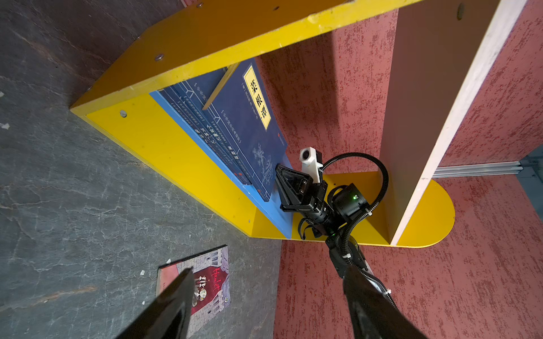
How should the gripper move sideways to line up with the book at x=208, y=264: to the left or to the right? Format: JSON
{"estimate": "left"}

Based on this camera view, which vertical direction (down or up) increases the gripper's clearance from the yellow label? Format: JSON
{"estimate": "down"}

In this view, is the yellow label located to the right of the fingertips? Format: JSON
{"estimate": false}

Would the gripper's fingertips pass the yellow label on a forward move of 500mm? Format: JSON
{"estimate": true}

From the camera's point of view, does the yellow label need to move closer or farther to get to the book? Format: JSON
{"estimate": "farther"}

